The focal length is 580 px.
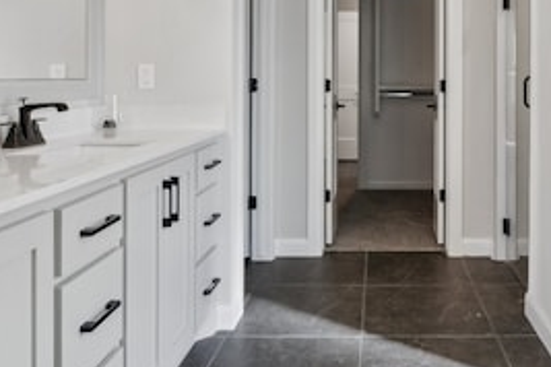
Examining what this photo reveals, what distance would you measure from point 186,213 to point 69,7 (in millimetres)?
1024

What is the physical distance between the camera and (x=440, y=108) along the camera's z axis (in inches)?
143

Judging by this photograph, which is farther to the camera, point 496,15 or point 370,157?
point 370,157

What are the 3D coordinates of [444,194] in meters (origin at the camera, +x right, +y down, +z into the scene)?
(1.12, 0.07, 3.72)

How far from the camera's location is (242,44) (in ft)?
9.23

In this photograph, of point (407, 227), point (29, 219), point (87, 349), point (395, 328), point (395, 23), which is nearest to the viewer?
point (29, 219)

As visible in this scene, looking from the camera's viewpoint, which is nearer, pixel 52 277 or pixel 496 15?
pixel 52 277

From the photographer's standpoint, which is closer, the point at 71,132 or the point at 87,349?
the point at 87,349

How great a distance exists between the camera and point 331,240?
4.05 m

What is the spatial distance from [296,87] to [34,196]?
255 cm

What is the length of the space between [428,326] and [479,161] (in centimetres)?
132

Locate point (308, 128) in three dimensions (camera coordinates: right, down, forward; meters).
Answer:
(0.23, -0.36, 3.74)

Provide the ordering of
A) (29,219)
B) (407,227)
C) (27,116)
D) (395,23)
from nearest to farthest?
(29,219), (27,116), (407,227), (395,23)

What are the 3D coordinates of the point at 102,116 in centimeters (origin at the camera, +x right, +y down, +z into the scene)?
(-77, -33, 284)

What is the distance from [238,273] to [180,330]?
58 cm

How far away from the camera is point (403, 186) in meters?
6.06

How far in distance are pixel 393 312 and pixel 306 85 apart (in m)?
1.55

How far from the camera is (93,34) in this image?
9.00ft

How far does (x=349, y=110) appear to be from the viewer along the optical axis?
7.70 metres

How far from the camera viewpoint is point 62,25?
253cm

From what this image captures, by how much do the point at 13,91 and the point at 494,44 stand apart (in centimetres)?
264

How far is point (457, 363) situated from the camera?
94.0 inches

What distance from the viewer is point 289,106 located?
3767mm
